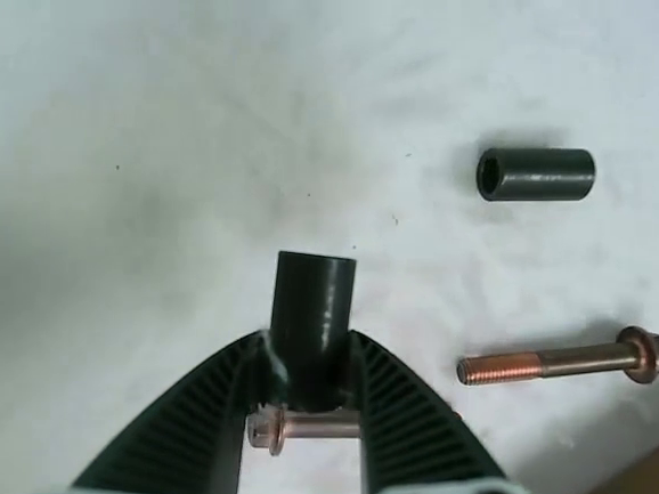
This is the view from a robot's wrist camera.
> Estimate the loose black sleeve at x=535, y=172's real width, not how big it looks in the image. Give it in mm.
My estimate is 16 mm.
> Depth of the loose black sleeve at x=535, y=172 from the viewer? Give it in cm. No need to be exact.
That's 16 cm.
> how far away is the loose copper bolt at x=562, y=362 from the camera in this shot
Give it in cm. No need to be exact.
I'd say 18 cm.
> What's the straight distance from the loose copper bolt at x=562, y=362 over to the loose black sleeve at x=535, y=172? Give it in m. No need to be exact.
The distance is about 0.06 m.
